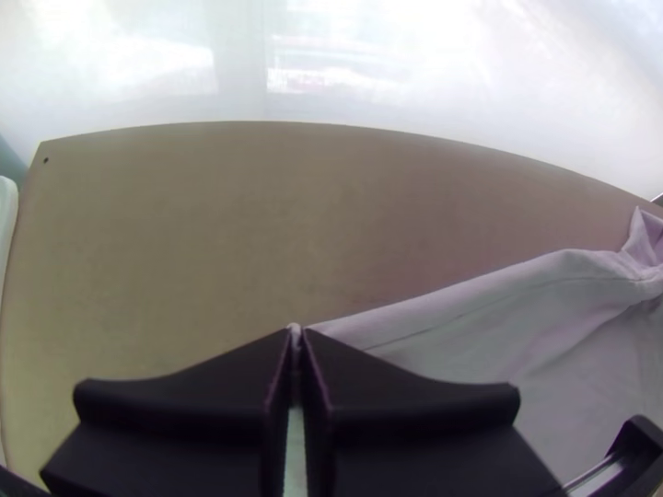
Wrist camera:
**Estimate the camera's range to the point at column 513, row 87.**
Approximately 41.7 cm

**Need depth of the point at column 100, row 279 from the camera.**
Approximately 18.2 cm

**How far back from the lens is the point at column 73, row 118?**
Approximately 41.4 cm

